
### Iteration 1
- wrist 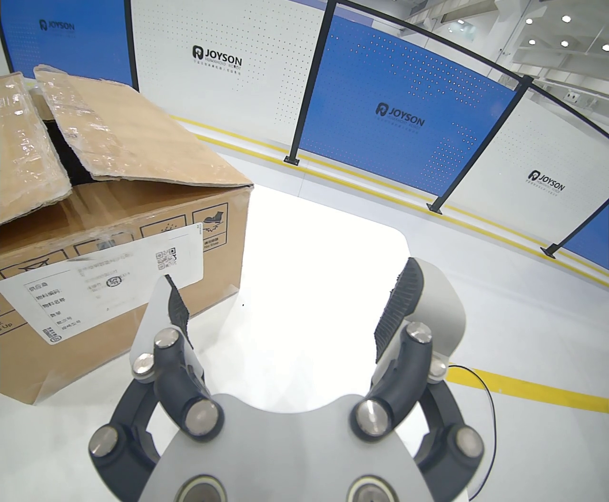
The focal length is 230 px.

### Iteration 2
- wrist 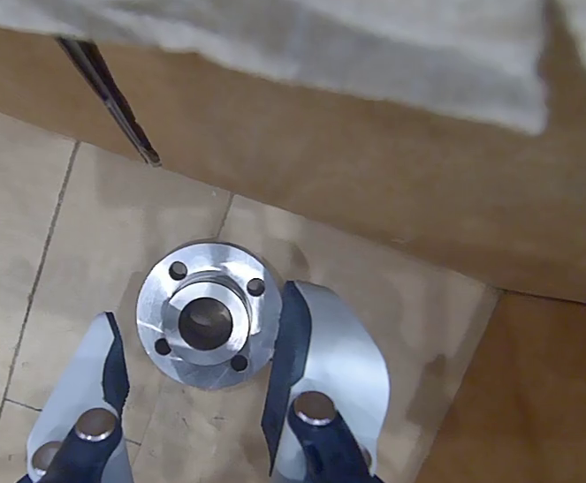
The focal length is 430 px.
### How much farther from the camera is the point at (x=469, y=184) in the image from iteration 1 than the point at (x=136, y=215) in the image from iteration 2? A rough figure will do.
198 cm

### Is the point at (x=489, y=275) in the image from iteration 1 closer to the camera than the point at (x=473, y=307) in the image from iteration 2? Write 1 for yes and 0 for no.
0

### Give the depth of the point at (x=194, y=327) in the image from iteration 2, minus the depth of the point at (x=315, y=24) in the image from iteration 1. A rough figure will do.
-137 cm

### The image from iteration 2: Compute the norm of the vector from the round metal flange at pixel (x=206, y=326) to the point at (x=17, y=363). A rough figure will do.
8 cm

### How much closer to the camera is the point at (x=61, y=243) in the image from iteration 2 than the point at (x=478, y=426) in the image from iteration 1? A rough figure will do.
73 cm

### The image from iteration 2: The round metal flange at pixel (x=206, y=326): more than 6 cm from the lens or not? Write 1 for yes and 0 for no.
1

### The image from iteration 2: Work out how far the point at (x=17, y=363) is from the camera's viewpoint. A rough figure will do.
16 cm

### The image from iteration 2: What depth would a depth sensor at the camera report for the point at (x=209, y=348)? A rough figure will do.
15 cm

